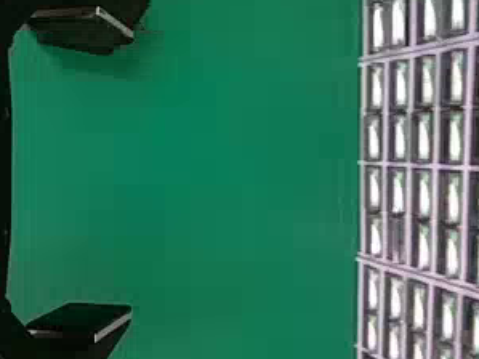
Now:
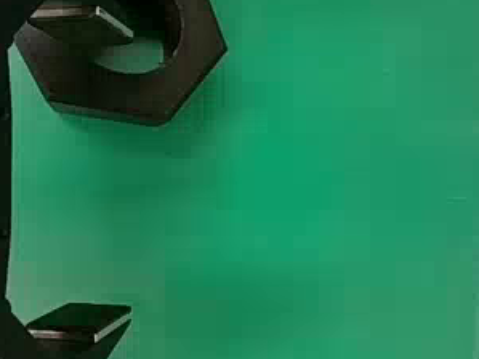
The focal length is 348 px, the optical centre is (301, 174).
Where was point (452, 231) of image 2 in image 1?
[327, 137]
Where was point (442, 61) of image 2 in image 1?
[309, 13]
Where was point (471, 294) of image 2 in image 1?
[345, 182]
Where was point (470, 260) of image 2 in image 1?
[342, 158]
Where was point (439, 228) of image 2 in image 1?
[317, 135]
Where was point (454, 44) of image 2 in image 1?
[316, 0]
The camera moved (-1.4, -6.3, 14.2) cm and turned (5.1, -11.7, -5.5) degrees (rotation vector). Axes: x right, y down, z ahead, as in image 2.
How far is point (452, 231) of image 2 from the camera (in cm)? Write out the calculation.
Same point in image 1: (327, 137)
Lens distortion: small
Corrected for the turn = (327, 137) rotated by (-5.1, 11.7, 5.5) degrees = (402, 174)
Disparity in y = 174 - 231 = -57 px
Pixels from centre = 174 - 174 = 0 px
Depth = (focal length * move down - pixels from centre * move ahead) / disparity = (348 * (-6.3) - 0 * 14.2) / (-57) = (-2192.4 - 0) / (-57) = -2192.4 / (-57) = 38.5 cm
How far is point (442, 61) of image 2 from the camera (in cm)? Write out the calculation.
Same point in image 1: (309, 13)
Lens distortion: small
Corrected for the turn = (309, 13) rotated by (-5.1, 11.7, 5.5) degrees = (394, 50)
Disparity in x = 394 - 442 = -48 px
Pixels from centre = 394 - 301 = 93 px
Depth = (focal length * move right - pixels from centre * move ahead) / disparity = (348 * (-1.4) - 93 * 14.2) / (-48) = (-487.2 - 1320.6) / (-48) = -1807.8 / (-48) = 37.7 cm
